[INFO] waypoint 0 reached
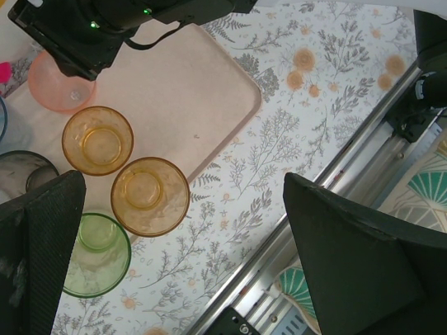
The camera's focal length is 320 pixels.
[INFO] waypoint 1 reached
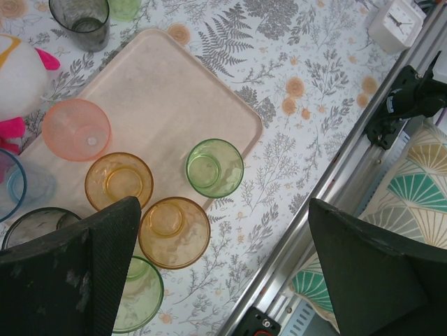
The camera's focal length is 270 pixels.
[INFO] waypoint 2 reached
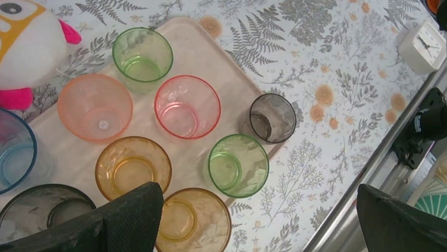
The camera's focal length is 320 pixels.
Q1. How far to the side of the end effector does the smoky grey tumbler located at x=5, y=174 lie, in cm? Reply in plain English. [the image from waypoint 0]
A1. It comes to 20.3 cm to the left.

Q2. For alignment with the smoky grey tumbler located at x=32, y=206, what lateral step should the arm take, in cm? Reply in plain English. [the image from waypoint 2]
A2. 23.8 cm to the left, roughly.

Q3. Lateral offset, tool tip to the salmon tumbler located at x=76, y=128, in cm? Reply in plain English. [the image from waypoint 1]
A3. Roughly 22.1 cm to the left.

